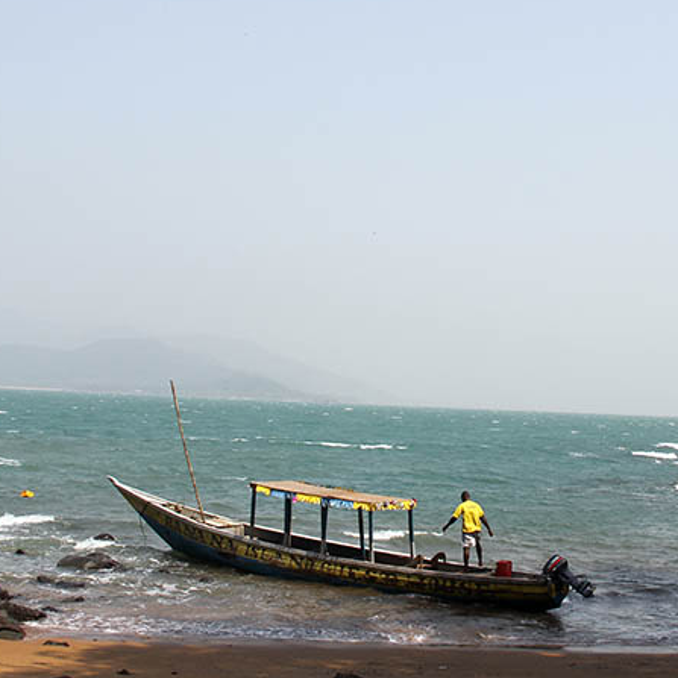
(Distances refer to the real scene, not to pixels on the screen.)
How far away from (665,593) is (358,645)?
9.71 meters

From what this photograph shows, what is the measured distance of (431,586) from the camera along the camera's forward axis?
72.3ft

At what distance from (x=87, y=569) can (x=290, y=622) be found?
703 centimetres

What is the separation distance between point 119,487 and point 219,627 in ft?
34.4

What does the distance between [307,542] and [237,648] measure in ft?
30.6

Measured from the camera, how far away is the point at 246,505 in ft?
128

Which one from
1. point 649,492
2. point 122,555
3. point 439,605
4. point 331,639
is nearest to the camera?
point 331,639

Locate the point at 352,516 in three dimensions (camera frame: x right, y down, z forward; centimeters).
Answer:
(55, 710, 3780)

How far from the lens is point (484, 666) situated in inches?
607

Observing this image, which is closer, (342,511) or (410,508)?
(410,508)

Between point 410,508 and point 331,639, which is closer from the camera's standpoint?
point 331,639

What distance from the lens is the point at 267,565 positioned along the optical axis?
958 inches

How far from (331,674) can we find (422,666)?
167 centimetres

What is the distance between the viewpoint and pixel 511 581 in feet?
68.7

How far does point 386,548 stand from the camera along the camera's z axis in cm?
3014

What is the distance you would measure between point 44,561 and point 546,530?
18.2m

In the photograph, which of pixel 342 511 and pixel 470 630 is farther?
pixel 342 511

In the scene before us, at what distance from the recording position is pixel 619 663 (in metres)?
15.8

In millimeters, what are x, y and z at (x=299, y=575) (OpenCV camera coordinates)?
(-988, 5963, 23861)

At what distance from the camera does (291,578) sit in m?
24.0

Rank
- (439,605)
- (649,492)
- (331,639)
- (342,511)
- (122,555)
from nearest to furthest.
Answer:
1. (331,639)
2. (439,605)
3. (122,555)
4. (342,511)
5. (649,492)

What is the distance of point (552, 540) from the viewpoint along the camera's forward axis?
3228 cm

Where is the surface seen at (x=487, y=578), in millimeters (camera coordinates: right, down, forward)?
(3344, 5397, 21233)
